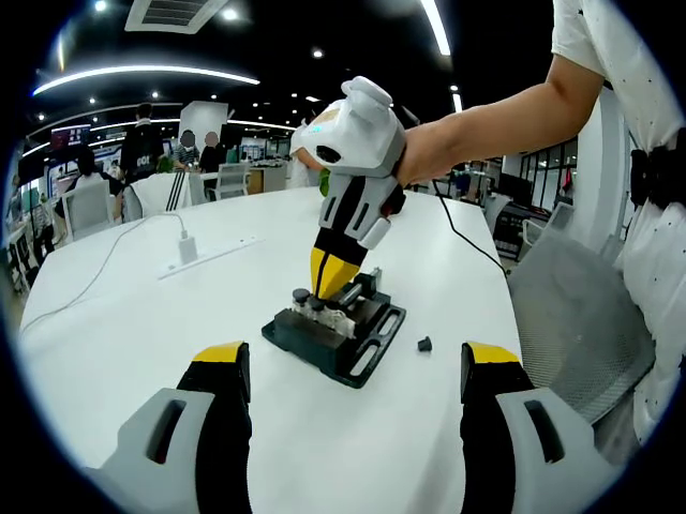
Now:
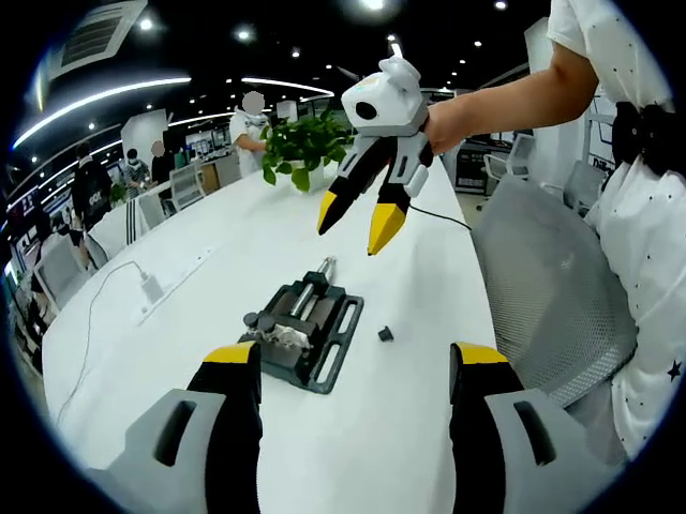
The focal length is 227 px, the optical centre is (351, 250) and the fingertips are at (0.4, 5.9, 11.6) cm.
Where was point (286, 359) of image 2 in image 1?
[329, 340]
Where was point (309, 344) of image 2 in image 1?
[352, 334]
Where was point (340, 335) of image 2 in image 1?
[380, 336]
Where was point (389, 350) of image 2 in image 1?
[426, 360]
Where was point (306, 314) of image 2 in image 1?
[351, 308]
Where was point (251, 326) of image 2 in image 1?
[298, 301]
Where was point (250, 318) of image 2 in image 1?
[300, 293]
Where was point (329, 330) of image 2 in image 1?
[371, 329]
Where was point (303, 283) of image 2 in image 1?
[353, 283]
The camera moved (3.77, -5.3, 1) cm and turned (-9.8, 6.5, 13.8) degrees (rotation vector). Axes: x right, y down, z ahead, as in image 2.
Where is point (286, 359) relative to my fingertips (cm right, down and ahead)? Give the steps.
Same point in image 1: (329, 340)
Lens distortion: too large to triangulate
Depth ≈ 19.7 cm
Right of the camera ≈ -6.3 cm
Down from the camera ≈ 10.7 cm
From the fingertips = (right, down, depth) - fingertips = (-6.3, 10.7, 19.7) - (0.4, 5.9, 11.6) = (-6.7, 4.8, 8.1) cm
If I closed now, would that point be between the fingertips? no
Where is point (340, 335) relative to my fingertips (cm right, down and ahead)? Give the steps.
Same point in image 1: (380, 336)
Lens distortion: small
Corrected for the turn = (380, 336) rotated by (9.8, -6.5, -13.8) degrees = (368, 288)
Disparity in y = 288 - 335 = -47 px
Pixels from centre = 288 - 250 = 38 px
Depth = (focal length · move down - pixels from centre · move ahead) / disparity = (227 · (-5.3) - 38 · 1) / (-47) = (-1203.1 - 38) / (-47) = -1241.1 / (-47) = 26.4 cm
Right of the camera ≈ -1.4 cm
Down from the camera ≈ 10.5 cm
From the fingertips = (right, down, depth) - fingertips = (-1.4, 10.5, 26.4) - (0.4, 5.9, 11.6) = (-1.8, 4.6, 14.8) cm
If I closed now, would that point be between the fingertips? no
